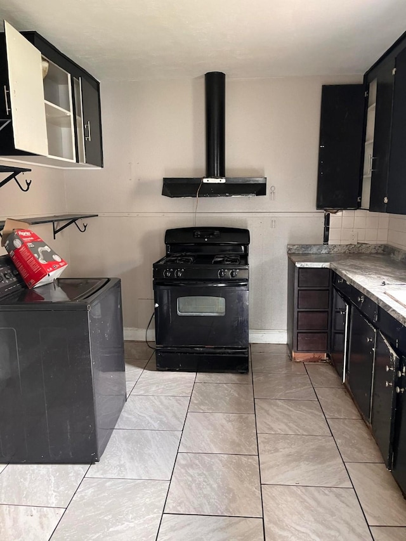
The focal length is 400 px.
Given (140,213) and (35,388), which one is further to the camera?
(140,213)

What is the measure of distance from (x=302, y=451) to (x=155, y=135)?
275 cm

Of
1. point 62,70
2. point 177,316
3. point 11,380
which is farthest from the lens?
point 177,316

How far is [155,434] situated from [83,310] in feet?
2.98

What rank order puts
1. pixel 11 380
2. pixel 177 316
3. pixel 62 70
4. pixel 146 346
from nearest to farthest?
pixel 11 380
pixel 62 70
pixel 177 316
pixel 146 346

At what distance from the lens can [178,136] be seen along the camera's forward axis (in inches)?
139

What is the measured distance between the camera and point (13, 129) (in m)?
2.00

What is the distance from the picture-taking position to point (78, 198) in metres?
3.69

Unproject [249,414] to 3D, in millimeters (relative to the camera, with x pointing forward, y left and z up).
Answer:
(2539, -297, -917)

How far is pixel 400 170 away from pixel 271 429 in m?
1.79

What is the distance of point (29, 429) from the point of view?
6.78ft

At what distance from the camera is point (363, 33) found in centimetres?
246

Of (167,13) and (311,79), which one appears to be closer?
(167,13)

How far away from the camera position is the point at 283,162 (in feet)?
11.4

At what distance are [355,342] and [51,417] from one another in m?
1.80

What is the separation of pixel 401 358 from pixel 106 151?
9.58 ft

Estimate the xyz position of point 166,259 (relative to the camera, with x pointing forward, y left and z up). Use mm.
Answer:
(3375, 309, 91)

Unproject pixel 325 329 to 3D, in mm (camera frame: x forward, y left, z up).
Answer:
(3211, -989, -475)

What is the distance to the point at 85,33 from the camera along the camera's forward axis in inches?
97.3

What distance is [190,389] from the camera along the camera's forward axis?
9.55ft

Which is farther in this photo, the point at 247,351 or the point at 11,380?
the point at 247,351

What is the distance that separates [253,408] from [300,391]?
0.42 metres

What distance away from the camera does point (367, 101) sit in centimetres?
324
